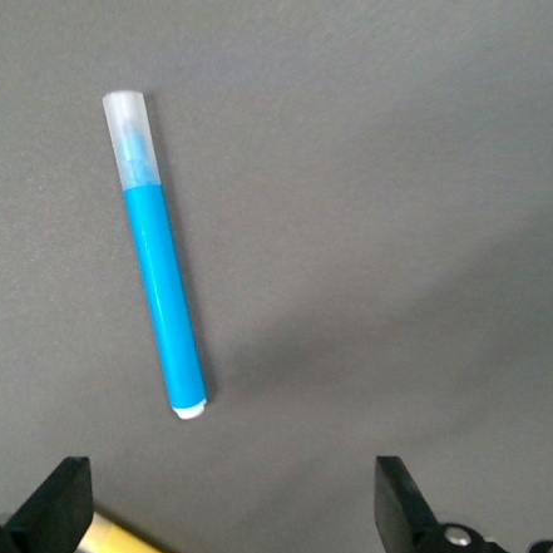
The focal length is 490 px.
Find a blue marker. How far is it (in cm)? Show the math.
Location: (124, 107)
Edges: (121, 91), (193, 417)
Size in the image = sqrt((193 - 121)**2 + (417 - 91)**2) = 334 px
Real size ~ 13.1 cm
Depth = focal length * real size / size in the image = 490 * 13.1 / 334 = 19.2 cm
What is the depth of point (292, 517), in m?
0.23
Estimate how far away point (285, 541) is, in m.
0.23
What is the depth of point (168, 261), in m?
0.19
